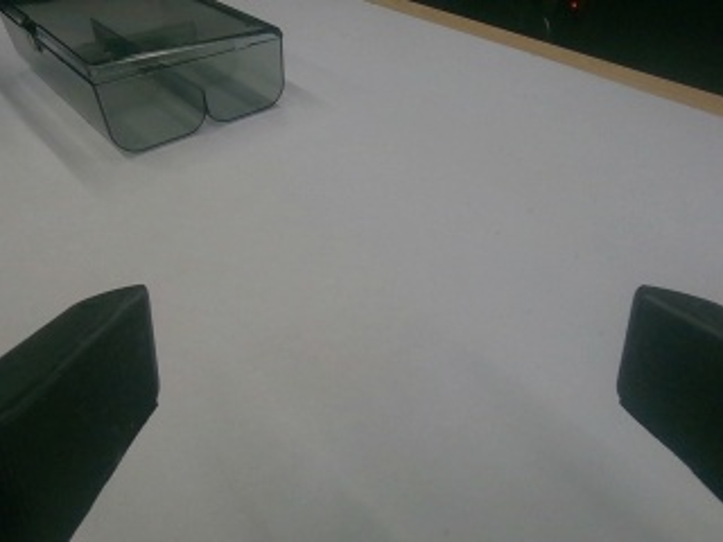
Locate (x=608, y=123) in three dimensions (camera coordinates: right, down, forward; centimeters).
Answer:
(16.8, -10.1, 34.2)

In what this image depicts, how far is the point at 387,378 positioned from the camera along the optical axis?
0.178m

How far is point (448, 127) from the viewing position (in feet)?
1.071

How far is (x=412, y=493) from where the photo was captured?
0.147 metres

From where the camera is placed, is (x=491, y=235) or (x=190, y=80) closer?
(x=491, y=235)

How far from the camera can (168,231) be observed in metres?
0.232

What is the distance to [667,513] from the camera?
0.148m

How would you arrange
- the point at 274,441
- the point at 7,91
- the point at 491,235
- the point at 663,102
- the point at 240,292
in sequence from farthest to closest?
the point at 663,102 > the point at 7,91 > the point at 491,235 > the point at 240,292 > the point at 274,441

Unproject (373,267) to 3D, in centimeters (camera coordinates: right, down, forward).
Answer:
(0.5, -0.2, 22.1)

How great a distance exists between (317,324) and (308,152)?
0.135 metres

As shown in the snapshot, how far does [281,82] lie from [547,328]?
0.774ft

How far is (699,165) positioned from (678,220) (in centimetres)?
6.9

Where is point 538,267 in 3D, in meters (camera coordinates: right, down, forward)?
(0.080, -0.002, 0.228)

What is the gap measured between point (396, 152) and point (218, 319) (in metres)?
0.160

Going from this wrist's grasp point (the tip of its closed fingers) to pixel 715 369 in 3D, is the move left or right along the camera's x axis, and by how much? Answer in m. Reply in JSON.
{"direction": "right", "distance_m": 0.049}

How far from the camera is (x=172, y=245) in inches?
8.83

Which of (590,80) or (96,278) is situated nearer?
(96,278)

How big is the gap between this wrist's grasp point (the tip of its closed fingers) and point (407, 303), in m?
0.095

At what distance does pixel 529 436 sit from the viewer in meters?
0.164

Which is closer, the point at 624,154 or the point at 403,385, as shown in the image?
the point at 403,385

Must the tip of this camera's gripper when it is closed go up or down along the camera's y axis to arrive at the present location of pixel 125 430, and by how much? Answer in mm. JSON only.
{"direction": "down", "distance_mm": 19}

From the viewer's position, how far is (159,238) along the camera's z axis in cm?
22.7

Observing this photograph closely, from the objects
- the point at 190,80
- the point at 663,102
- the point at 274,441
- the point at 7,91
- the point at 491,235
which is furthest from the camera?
the point at 663,102

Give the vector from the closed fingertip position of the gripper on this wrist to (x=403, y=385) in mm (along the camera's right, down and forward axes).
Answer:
(12, 34, 63)

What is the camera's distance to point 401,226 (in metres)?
0.245

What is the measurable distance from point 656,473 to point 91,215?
25.8cm

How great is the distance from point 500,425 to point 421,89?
0.276m
